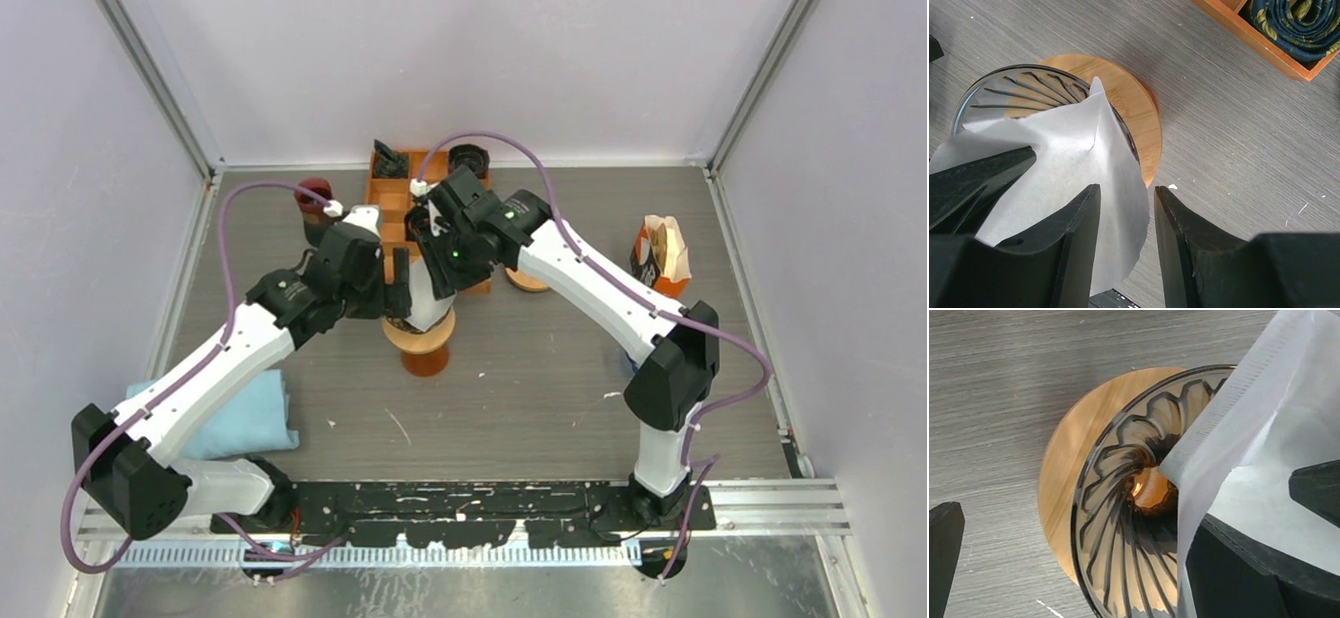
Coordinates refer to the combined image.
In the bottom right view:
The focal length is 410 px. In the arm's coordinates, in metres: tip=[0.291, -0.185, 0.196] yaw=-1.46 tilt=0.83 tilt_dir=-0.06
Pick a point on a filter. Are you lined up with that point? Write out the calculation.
Filter: at (1330, 397)
Going straight down, the gripper lands at: (1068, 515)
Error right in the picture: about 0.073 m
Error up in the picture: about 0.040 m
Picture right, in the arm's axes = (cos(yaw), sin(yaw)) = (cos(-1.46), sin(-1.46)) = (0.111, -0.994)
Picture up, in the arm's axes = (-sin(yaw), cos(yaw)) = (0.994, 0.111)
Move = error right * picture right + error up * picture up = 0.073 * (0.111, -0.994) + 0.040 * (0.994, 0.111) = (0.048, -0.068) m
New position = tip + move = (0.291, -0.185) + (0.048, -0.068) = (0.339, -0.253) m
Length of the move = sqrt(0.048^2 + (-0.068)^2) = 0.083 m
Lined up (within 0.02 m)? 0.083 >= 0.02, so no
